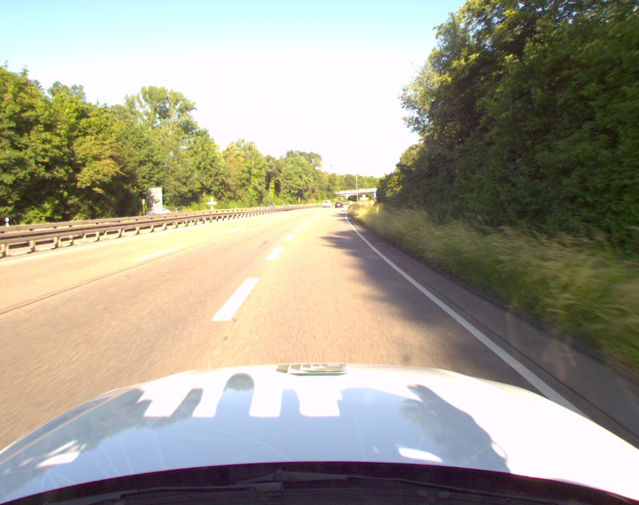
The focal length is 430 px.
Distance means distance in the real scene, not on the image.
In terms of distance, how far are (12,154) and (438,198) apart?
31.9 m

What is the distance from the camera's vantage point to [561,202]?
11042 mm

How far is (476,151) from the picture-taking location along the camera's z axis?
19333 mm

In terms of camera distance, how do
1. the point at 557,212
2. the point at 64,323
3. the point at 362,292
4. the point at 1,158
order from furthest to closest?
1. the point at 1,158
2. the point at 557,212
3. the point at 362,292
4. the point at 64,323

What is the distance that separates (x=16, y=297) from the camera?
7218 millimetres

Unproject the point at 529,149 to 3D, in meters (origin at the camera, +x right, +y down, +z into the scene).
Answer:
(6.40, -3.13, 13.00)

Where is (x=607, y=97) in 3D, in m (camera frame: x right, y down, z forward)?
(6.20, -3.32, 9.13)

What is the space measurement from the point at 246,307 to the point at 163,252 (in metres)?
8.20

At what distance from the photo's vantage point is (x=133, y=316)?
602cm

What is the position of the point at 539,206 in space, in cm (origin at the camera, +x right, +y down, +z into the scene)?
(596, -127, 1177)

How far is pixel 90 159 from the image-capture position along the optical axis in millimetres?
41638

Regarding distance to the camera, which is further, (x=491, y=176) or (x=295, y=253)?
(x=491, y=176)

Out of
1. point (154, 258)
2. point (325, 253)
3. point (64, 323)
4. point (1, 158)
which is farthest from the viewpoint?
point (1, 158)

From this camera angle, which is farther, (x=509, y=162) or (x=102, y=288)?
(x=509, y=162)

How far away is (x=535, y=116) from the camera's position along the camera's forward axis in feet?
39.4

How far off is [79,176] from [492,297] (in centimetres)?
4272

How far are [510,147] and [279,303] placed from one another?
1055 cm

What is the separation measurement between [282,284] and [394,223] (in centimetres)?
541

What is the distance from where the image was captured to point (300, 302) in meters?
6.77

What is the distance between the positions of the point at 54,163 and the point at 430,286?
43387mm

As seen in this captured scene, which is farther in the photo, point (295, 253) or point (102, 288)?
point (295, 253)

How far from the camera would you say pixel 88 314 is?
20.2ft

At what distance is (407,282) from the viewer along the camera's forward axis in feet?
27.6
